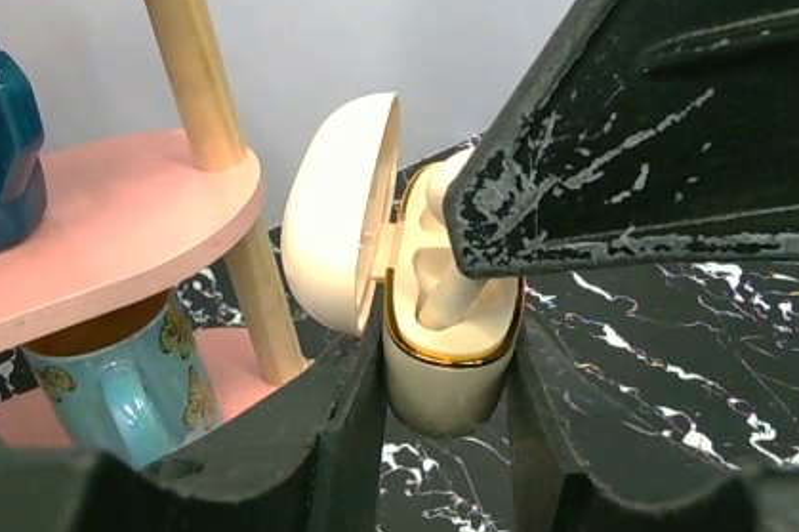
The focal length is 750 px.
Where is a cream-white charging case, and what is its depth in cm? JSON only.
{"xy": [344, 239], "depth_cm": 10.9}
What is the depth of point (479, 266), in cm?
10.2
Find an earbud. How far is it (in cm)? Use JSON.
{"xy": [445, 306], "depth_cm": 11.7}
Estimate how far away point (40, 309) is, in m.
0.329
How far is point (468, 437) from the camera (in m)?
0.495
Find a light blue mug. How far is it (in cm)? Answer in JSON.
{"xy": [122, 376], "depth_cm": 37.8}
